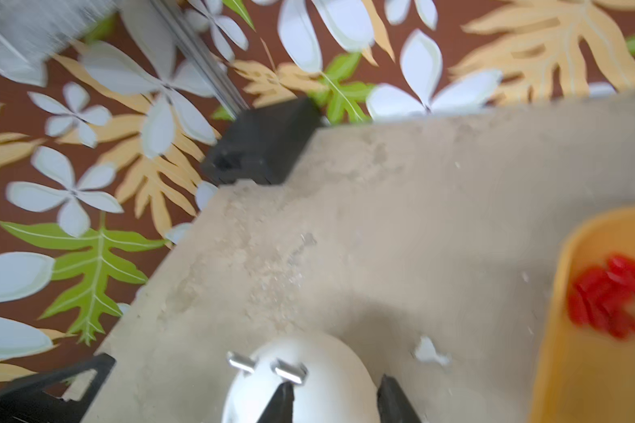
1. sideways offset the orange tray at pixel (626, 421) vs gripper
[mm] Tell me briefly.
189 mm right, approximately.
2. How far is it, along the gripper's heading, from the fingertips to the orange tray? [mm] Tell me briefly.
Looks like 49 mm.
